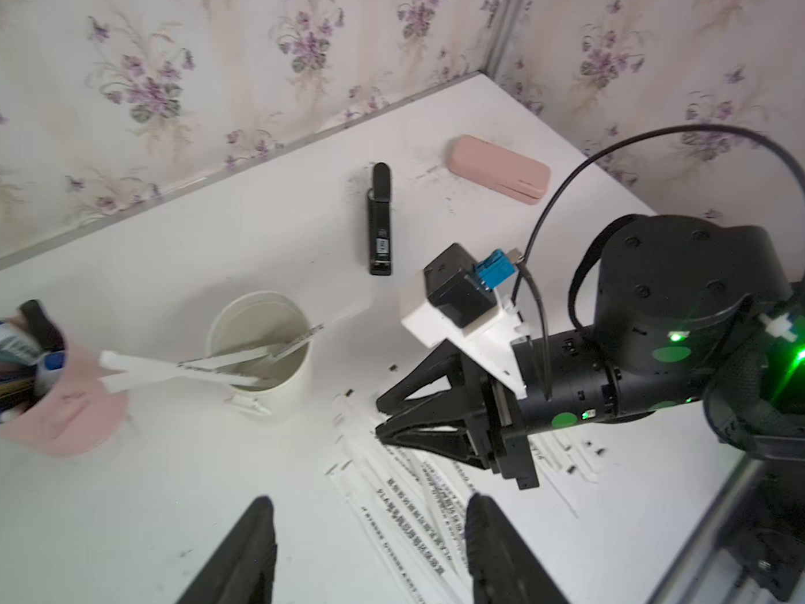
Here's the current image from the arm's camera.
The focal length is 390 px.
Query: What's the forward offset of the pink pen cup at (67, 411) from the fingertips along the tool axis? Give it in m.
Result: around 0.194 m
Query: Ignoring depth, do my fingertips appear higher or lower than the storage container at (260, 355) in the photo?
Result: lower
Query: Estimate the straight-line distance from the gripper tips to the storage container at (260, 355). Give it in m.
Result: around 0.316 m
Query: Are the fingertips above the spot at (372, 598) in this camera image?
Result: yes
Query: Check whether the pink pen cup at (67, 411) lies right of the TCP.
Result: no
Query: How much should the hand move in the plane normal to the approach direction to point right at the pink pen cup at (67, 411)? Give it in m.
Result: 0.269 m to the left and 0.145 m down
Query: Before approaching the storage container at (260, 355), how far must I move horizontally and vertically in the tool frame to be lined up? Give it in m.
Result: 0.120 m to the left and 0.136 m down
